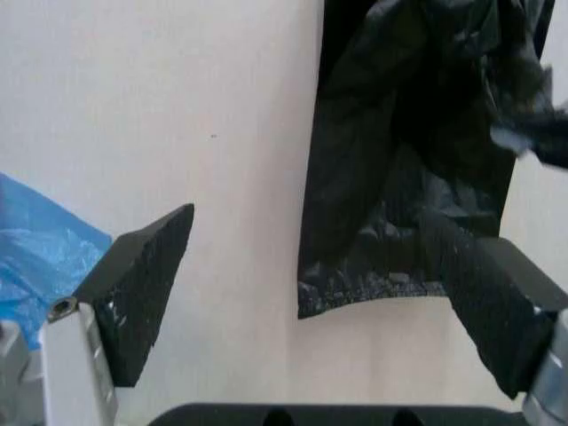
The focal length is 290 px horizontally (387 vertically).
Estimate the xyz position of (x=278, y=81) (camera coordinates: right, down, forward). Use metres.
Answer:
(-0.008, -0.140, 0.404)

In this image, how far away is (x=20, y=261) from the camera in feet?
1.064

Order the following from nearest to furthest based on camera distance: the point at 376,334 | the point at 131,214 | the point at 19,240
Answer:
the point at 19,240, the point at 131,214, the point at 376,334

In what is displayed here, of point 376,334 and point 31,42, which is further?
point 376,334

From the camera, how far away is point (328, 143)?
1.324ft

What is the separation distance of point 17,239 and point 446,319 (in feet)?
2.223

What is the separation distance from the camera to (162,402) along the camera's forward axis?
0.488m

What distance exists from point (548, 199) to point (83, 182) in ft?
2.526

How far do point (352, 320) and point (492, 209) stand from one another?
0.848 feet

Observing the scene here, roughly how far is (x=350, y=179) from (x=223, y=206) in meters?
0.191

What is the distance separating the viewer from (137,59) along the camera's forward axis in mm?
369

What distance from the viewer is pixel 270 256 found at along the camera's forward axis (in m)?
0.464

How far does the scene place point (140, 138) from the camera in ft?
1.285

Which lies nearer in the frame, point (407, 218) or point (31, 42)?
point (31, 42)

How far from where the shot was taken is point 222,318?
0.474 metres

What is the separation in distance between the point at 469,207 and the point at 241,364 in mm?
415

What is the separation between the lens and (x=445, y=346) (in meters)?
0.569

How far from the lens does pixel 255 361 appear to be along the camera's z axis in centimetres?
50.2

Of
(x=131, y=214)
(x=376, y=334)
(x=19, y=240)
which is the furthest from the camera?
(x=376, y=334)

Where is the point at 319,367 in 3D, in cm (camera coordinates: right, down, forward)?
(6.4, 21.2, 52.8)

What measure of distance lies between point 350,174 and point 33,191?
433 mm

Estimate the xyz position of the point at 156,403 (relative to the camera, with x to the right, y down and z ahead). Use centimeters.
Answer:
(-21.8, 24.3, 48.7)

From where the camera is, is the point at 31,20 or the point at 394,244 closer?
the point at 31,20
